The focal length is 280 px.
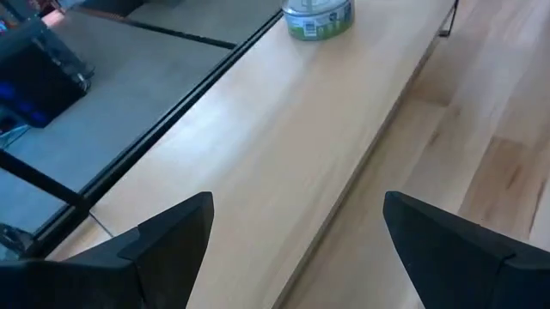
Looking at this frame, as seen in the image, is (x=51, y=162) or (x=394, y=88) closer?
(x=394, y=88)

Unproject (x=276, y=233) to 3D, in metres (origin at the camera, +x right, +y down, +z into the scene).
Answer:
(0.000, 0.056, 0.202)

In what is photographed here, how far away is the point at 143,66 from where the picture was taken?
2.416m

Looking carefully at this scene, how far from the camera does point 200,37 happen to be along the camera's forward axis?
96.65 inches

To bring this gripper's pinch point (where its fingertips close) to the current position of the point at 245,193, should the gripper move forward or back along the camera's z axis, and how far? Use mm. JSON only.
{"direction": "forward", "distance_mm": 117}

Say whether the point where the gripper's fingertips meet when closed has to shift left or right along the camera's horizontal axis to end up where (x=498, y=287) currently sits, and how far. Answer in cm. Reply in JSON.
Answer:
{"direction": "right", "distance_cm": 3.7}

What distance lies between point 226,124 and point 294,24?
0.480ft

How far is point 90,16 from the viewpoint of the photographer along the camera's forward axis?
3537 millimetres

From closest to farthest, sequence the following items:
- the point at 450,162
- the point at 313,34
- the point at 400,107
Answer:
1. the point at 450,162
2. the point at 400,107
3. the point at 313,34

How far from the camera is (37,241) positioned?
29.4 cm

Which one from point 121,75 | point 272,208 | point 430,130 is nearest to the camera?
point 272,208

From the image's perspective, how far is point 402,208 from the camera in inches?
3.67

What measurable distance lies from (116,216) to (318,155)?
188mm

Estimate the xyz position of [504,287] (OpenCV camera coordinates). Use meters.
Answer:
(0.048, 0.027, 0.058)

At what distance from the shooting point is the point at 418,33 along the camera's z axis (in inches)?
11.36

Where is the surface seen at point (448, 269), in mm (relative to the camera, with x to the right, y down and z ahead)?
(45, 30, 73)

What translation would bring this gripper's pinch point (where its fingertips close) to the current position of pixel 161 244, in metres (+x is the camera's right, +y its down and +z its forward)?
(-0.038, 0.002, -0.042)

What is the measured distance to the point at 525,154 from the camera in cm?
22.8

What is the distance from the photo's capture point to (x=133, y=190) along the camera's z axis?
262mm

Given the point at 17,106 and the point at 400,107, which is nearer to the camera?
the point at 400,107

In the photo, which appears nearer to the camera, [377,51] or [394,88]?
[394,88]

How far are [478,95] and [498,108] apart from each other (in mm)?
23

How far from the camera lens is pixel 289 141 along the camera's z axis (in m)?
0.248

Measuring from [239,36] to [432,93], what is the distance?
2256mm

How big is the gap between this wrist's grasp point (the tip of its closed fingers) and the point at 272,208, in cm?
10.7

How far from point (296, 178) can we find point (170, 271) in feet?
0.516

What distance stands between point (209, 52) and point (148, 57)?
0.649 metres
